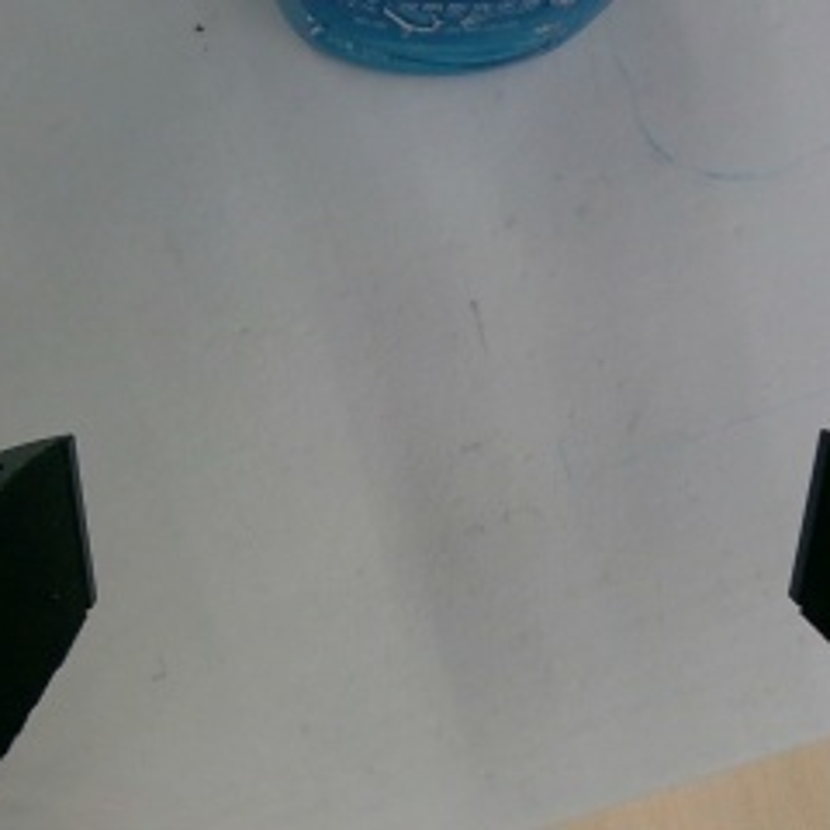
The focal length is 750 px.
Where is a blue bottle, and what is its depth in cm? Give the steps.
Pixel: (402, 36)
Edge pixels: (306, 38), (568, 38)
Size in the image = 568 - 306 = 262 px
True size ≈ 7.6 cm
Distance = focal length * true size / size in the image = 750 * 7.6 / 262 = 21.8 cm
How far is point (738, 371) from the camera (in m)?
0.236
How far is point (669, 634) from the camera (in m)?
0.252
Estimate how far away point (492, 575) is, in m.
0.247
